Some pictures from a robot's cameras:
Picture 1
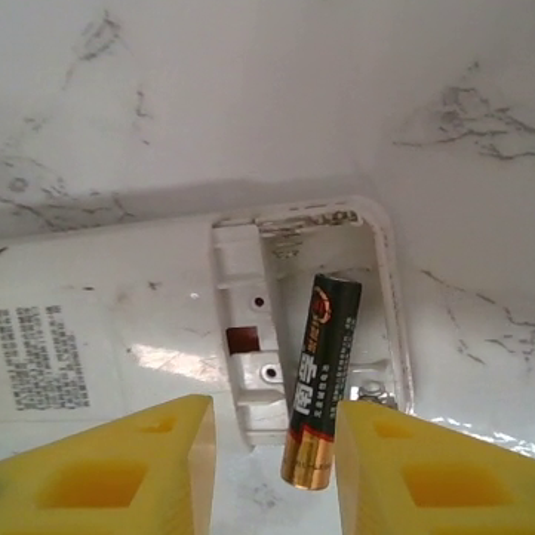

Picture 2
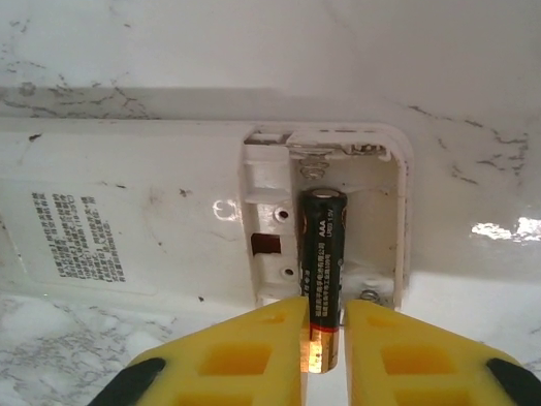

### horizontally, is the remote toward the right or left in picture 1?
left

